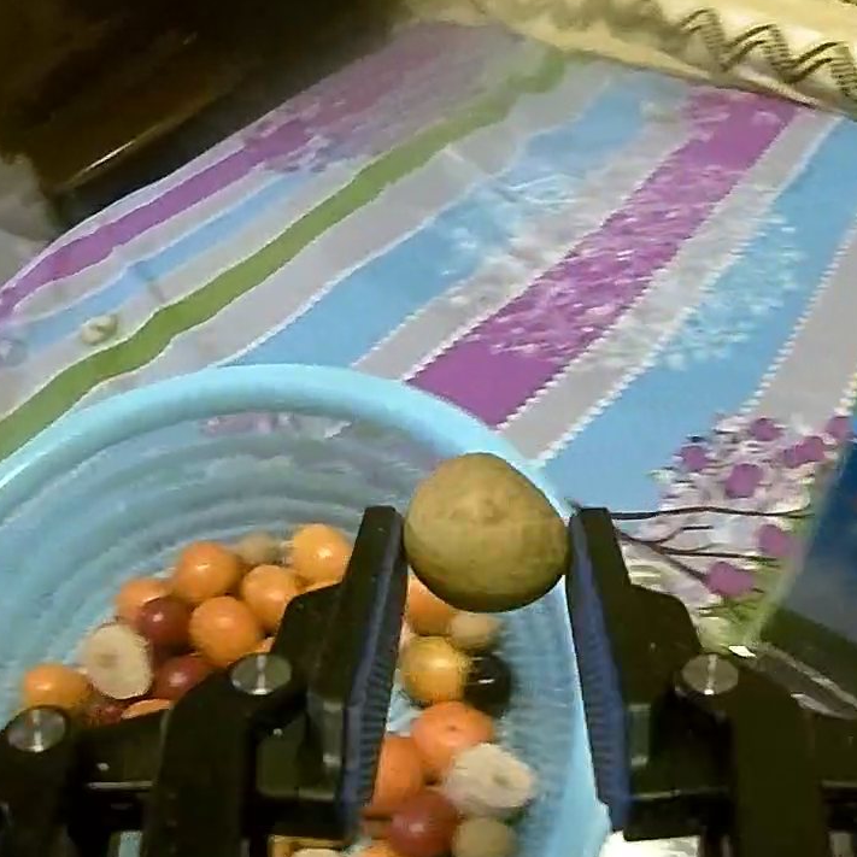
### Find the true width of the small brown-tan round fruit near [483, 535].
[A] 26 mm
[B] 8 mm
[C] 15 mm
[A] 26 mm

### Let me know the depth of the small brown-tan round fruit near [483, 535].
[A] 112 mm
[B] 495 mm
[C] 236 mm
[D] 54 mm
[A] 112 mm

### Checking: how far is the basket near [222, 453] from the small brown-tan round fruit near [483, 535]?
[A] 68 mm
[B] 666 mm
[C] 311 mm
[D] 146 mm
[C] 311 mm

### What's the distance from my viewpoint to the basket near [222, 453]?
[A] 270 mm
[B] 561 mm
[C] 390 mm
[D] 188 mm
[C] 390 mm

